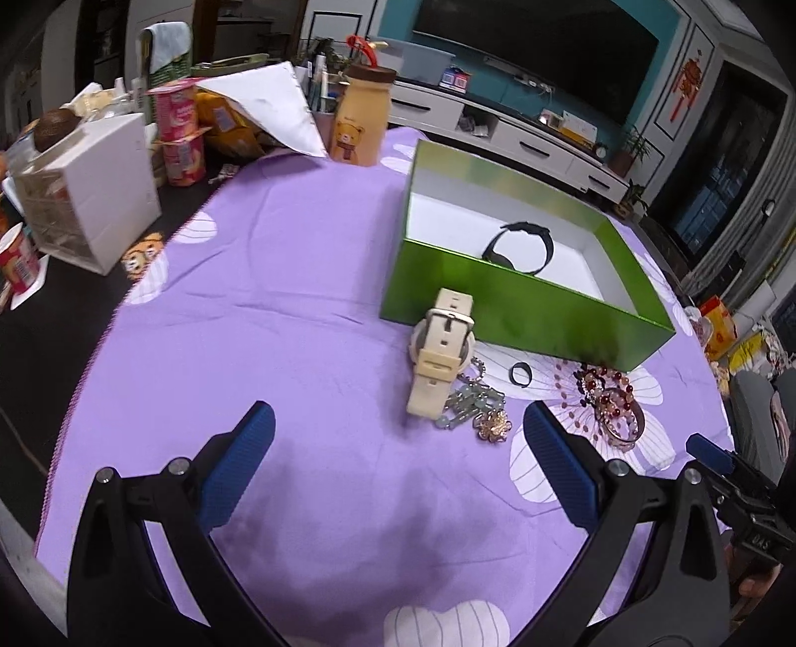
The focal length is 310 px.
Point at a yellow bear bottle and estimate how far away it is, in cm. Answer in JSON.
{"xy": [361, 120], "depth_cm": 32.7}
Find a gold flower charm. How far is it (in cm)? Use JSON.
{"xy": [494, 426], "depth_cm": 18.0}
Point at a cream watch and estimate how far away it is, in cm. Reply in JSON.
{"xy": [441, 351], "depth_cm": 15.5}
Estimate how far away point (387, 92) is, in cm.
31.6
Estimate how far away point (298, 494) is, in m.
0.138
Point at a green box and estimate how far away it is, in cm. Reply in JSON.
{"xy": [528, 309], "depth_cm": 20.1}
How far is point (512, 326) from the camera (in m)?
0.218
